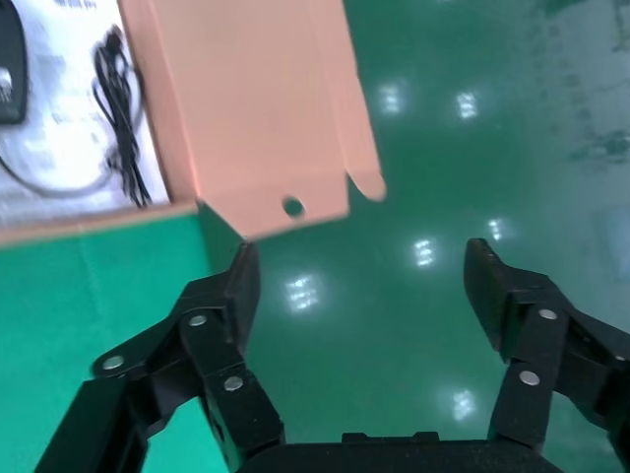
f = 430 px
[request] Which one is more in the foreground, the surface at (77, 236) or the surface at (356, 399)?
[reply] surface at (77, 236)
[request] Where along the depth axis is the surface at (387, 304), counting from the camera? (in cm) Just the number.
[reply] 61.0
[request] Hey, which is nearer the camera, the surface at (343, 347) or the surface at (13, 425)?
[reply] surface at (13, 425)
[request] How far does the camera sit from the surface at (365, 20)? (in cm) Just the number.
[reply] 64.7
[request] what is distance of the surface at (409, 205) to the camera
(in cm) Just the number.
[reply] 67.1
